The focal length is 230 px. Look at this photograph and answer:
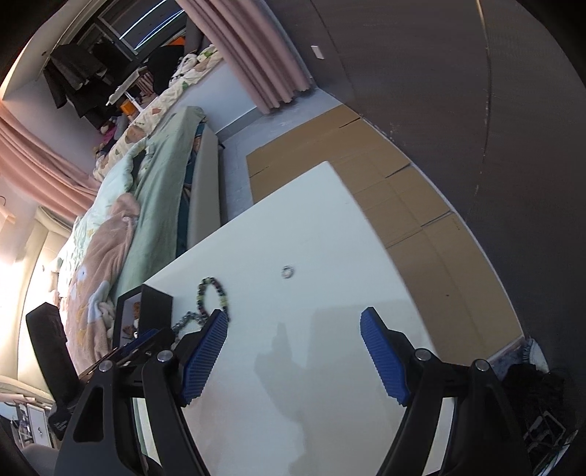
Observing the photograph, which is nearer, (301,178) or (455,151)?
(301,178)

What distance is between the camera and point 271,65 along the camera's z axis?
1.091 metres

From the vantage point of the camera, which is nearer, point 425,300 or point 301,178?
point 301,178

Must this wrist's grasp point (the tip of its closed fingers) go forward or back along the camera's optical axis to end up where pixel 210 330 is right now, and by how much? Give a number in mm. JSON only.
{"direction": "back", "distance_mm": 36}

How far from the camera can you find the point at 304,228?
0.259 meters

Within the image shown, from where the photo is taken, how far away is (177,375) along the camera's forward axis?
2.59 inches

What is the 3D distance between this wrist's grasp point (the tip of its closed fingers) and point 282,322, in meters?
0.100

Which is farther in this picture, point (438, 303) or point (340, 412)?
point (438, 303)

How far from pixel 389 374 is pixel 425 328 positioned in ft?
0.352

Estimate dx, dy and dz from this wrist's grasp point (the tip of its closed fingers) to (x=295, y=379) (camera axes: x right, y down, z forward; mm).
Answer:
(1, 85, 59)

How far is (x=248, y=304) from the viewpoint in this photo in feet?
0.825

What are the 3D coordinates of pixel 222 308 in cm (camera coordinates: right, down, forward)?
(-8.8, 7.1, 26.4)

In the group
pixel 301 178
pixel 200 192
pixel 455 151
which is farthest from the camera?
pixel 200 192

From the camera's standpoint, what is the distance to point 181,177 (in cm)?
79.7

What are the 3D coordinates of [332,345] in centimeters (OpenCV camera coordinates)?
(3.5, 8.4, 18.7)

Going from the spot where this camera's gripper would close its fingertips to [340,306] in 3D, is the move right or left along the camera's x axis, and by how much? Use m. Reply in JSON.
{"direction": "right", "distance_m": 0.043}

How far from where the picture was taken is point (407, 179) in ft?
2.389

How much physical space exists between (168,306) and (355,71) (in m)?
1.016

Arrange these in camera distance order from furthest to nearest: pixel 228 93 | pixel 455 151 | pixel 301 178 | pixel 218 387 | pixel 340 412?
pixel 228 93 > pixel 455 151 > pixel 301 178 > pixel 218 387 > pixel 340 412

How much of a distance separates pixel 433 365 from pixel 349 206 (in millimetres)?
200

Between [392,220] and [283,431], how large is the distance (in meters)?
0.687

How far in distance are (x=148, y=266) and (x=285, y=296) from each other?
1.386ft

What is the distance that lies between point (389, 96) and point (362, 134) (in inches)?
13.33

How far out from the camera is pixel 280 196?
11.87 inches

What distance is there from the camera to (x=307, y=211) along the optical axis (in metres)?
0.268

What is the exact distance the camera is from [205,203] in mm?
883

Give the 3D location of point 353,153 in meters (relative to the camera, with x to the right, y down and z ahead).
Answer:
(0.267, -0.430, 0.906)
